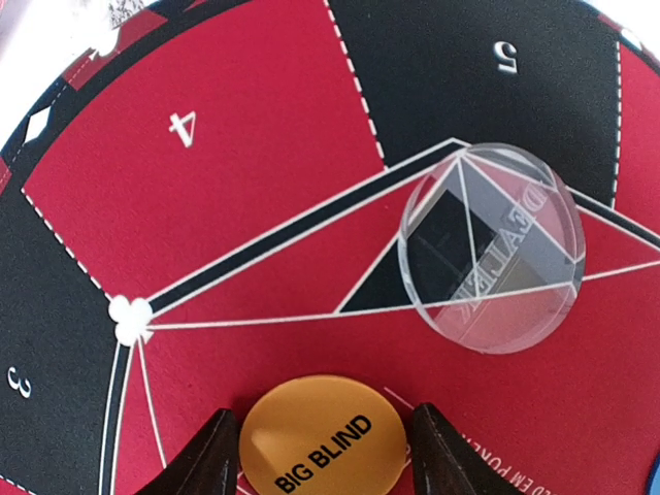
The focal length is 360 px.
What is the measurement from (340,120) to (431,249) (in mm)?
46

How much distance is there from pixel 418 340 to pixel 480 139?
6.5 centimetres

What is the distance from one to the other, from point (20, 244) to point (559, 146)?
19.8 centimetres

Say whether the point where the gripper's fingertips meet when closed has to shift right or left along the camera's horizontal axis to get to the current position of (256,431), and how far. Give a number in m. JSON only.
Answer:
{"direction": "left", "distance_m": 0.019}

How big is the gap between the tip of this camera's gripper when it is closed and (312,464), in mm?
12

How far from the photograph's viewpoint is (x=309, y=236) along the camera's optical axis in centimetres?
9.9

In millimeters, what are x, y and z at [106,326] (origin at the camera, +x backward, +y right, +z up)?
(-97, -68, -26)

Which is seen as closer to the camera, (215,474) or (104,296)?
(215,474)

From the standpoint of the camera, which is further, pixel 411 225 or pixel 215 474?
pixel 411 225

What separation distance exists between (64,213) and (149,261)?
0.130 feet

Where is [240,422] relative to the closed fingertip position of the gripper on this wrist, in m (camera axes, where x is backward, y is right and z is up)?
(-0.001, -0.025, -0.001)

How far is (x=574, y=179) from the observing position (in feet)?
0.331

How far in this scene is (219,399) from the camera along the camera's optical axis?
3.75 inches

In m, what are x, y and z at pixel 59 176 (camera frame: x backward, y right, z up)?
(-0.101, -0.093, 0.024)

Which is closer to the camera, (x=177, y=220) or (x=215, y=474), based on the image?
(x=215, y=474)

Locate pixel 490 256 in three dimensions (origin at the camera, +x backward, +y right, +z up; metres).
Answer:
(-0.096, 0.049, -0.003)

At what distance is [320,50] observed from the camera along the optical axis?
0.105 m

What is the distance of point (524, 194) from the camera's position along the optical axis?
97mm

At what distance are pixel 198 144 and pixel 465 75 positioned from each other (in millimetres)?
90

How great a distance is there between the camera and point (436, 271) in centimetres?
9.7

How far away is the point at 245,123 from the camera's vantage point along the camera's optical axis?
102 millimetres

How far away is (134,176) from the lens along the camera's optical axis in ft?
0.332

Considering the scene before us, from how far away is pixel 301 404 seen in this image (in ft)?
0.297

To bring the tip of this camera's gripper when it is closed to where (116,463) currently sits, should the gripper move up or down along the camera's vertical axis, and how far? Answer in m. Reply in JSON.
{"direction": "down", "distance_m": 0.023}

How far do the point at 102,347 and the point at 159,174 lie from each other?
5.8 cm
